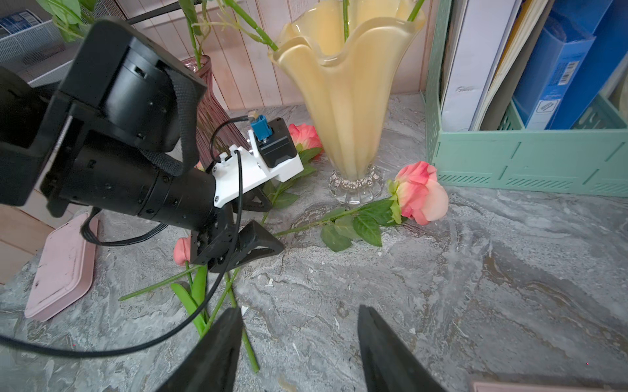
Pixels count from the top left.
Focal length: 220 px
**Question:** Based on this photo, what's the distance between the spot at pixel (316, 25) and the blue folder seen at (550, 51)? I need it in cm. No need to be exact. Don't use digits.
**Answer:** twenty-four centimetres

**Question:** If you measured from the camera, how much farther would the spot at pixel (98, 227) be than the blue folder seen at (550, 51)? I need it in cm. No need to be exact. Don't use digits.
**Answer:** twenty-nine centimetres

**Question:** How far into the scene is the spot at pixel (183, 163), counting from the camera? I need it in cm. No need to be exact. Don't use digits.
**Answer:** eighteen centimetres

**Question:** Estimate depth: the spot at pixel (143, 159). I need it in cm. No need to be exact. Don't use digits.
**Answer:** seventeen centimetres

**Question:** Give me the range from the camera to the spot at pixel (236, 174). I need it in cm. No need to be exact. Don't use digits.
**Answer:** twenty-two centimetres

